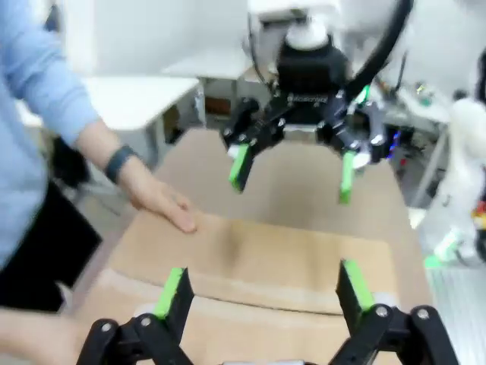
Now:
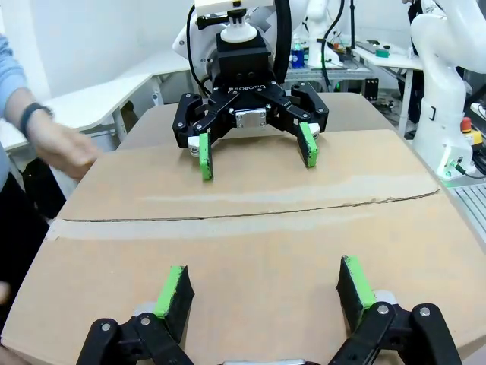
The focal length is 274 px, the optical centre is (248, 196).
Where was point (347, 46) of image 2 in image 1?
[392, 86]
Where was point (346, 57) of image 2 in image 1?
[389, 98]
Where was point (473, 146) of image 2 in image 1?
[480, 230]
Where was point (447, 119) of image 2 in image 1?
[458, 208]
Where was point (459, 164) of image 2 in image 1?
[458, 248]
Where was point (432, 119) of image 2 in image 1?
[445, 205]
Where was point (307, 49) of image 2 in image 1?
hidden
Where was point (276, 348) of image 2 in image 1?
out of view
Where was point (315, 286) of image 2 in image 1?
out of view
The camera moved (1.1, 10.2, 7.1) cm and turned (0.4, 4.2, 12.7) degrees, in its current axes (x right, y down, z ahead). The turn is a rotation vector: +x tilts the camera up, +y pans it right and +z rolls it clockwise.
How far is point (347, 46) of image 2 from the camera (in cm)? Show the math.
Same point in image 1: (392, 86)
Lens distortion: too large to triangulate
Depth by eye ≈ 165.3 cm
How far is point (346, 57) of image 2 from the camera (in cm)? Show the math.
Same point in image 1: (389, 98)
Lens distortion: too large to triangulate
Depth by eye ≈ 151.7 cm
